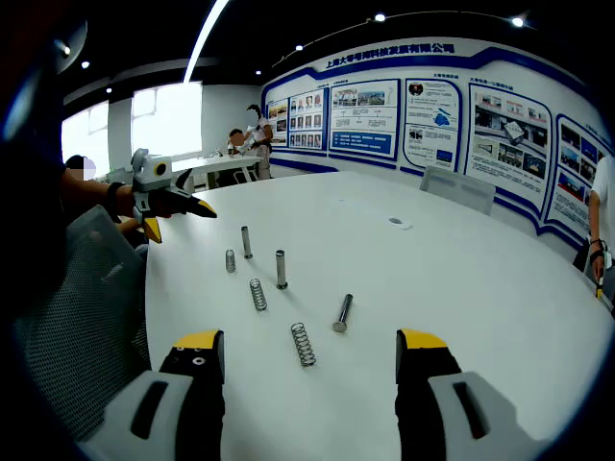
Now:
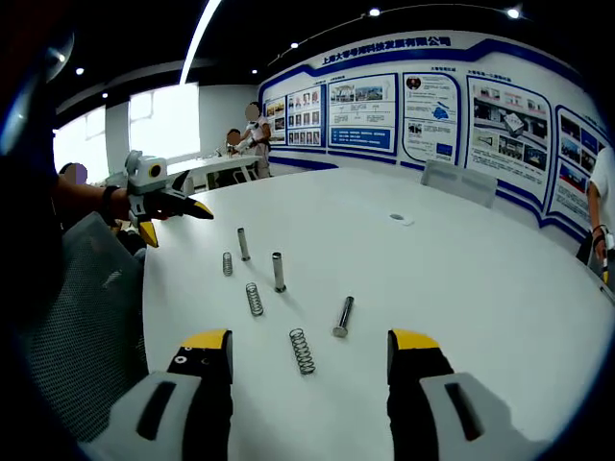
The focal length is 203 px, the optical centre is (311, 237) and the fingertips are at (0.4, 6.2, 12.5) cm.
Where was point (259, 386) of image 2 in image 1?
[260, 381]
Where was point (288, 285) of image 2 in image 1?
[289, 283]
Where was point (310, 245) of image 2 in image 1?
[311, 245]
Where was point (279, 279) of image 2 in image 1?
[281, 276]
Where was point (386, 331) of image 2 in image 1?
[395, 331]
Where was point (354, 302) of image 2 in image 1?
[353, 300]
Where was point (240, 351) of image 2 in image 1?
[241, 347]
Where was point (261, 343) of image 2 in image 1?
[264, 337]
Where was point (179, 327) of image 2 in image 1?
[178, 323]
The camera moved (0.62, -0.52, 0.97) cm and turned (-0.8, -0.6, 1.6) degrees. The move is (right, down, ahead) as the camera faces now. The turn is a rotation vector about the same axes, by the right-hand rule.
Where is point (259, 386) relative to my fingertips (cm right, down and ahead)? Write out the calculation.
Match in image 1: (260, 381)
Lens distortion: too large to triangulate
Depth ~ 15.0 cm
Right of the camera ~ -4.9 cm
Down from the camera ~ 14.1 cm
From the fingertips = (right, down, depth) - fingertips = (-4.9, 14.1, 15.0) - (0.4, 6.2, 12.5) = (-5.3, 7.9, 2.5) cm
Between the fingers? no
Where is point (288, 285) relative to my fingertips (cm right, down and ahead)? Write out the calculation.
Match in image 1: (289, 283)
Lens distortion: small
With the camera's turn undone = (289, 283) rotated by (0.8, 0.6, -1.6) degrees = (292, 281)
Shift in x = 292 - 288 = 4 px, too small to triangulate
Depth ~ 28.4 cm
Right of the camera ~ -3.2 cm
Down from the camera ~ 6.9 cm
From the fingertips = (right, down, depth) - fingertips = (-3.2, 6.9, 28.4) - (0.4, 6.2, 12.5) = (-3.6, 0.7, 15.9) cm
Between the fingers? no
